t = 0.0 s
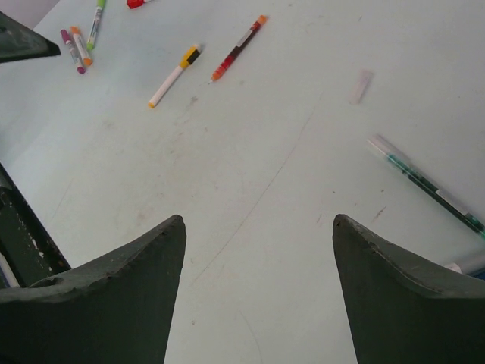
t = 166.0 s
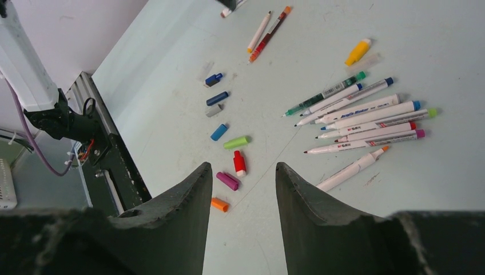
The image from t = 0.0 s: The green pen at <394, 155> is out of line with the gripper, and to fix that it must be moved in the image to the left.
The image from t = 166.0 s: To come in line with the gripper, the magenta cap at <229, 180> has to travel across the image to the right.
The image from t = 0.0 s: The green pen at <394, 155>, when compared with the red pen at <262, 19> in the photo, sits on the right.
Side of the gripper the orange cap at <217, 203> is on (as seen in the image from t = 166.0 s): left
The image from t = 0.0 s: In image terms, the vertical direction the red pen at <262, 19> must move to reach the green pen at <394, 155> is down.
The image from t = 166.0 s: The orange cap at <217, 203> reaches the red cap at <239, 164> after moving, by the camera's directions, 32mm right, 58mm up and 0mm forward.
